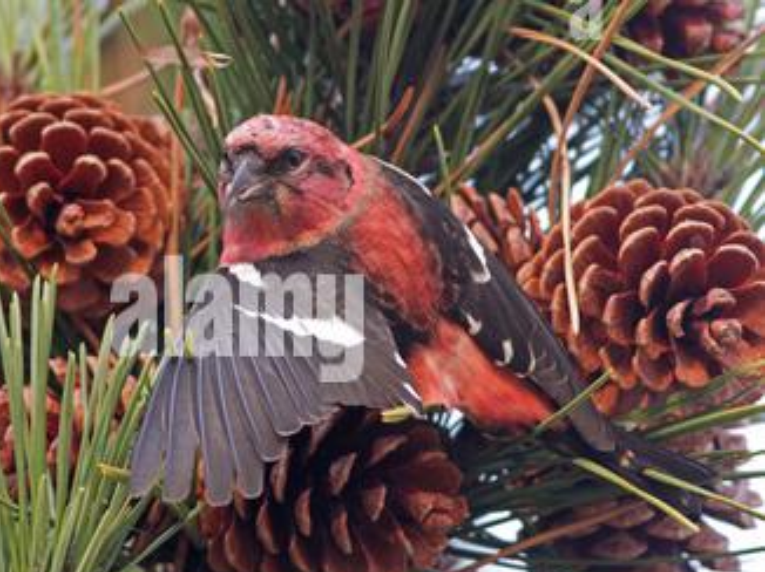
What's the distance to the pine cone seen at (341,512) from the camera position? Report lengths in millimetres. 515 mm
The red male bird seen at (400,327) to the pine cone seen at (341,512), how far? Report lengths in millimetres. 59 mm
